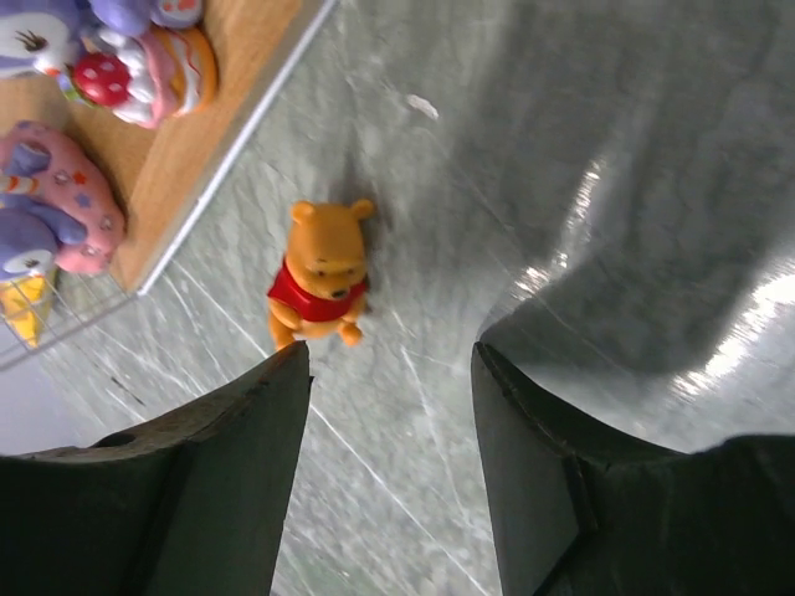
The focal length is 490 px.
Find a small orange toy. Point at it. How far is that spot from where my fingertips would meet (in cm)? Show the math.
Where the fingertips would meet: pixel (389, 356), depth ~ 14.9 cm
Small orange toy: pixel (316, 297), depth ~ 14.5 cm
Ahead = object depth - fingertip depth = 14.5 - 14.9 = -0.4 cm
Right of the fingertips ~ -2.2 cm
Down from the fingertips ~ -1.8 cm
Total distance = sqrt(ahead**2 + right**2 + down**2) = sqrt((-0.4)**2 + (-2.2)**2 + (-1.8)**2) = 2.9 cm
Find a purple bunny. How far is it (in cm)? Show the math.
Position in the image: (131, 19)
Edge pixels: (98, 18), (200, 18)
Apparent size = 200 - 98 = 102 px
True size ~ 2.4 cm
Depth = focal length * true size / apparent size = 490 * 2.4 / 102 = 11.5 cm
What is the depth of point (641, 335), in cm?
11.8
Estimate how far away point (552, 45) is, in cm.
9.6
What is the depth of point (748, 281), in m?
0.098
